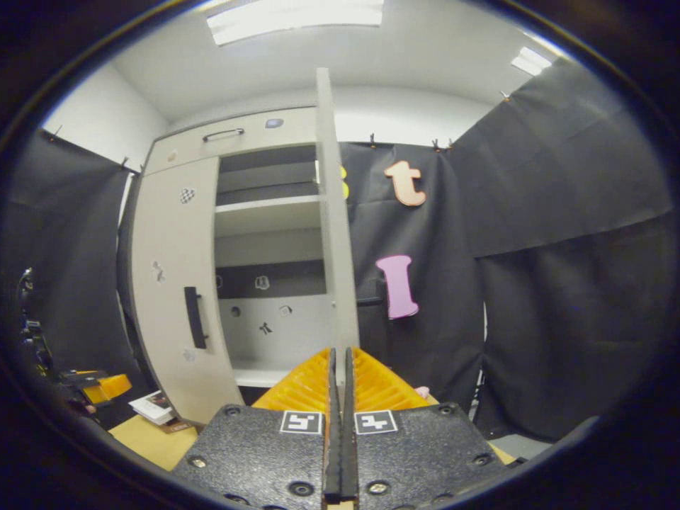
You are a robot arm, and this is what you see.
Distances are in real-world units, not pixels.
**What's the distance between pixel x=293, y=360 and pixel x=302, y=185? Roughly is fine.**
65 cm

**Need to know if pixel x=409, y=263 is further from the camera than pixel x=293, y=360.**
yes

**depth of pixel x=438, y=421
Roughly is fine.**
5 cm

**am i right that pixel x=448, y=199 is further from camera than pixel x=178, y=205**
yes

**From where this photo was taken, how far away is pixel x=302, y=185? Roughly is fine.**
68 cm

